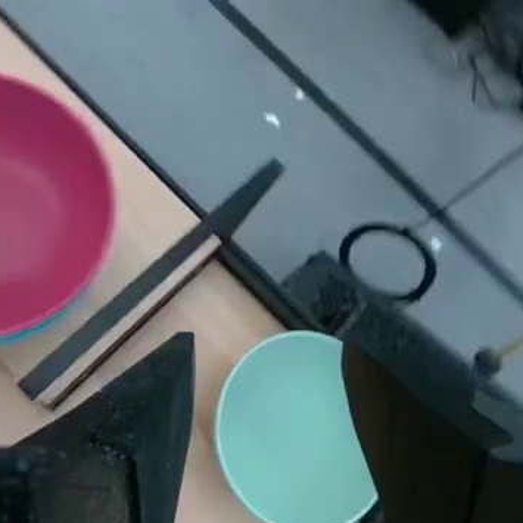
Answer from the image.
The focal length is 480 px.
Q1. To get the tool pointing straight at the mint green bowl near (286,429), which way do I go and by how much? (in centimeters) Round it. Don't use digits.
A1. right: four centimetres, down: twenty-one centimetres

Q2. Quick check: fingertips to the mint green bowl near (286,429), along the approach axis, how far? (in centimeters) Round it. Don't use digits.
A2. twenty-three centimetres

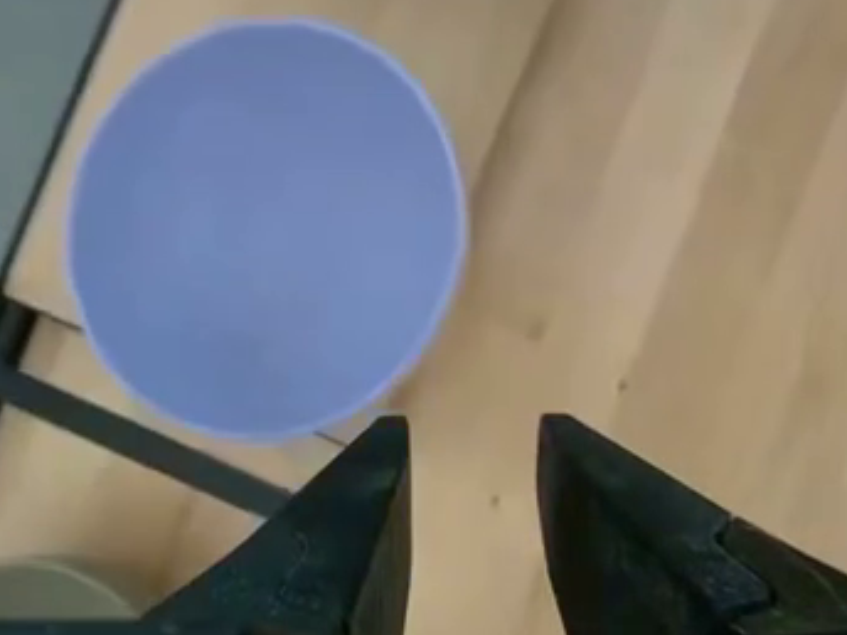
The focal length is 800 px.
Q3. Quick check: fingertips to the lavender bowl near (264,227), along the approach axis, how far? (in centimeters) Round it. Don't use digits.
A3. twenty-one centimetres

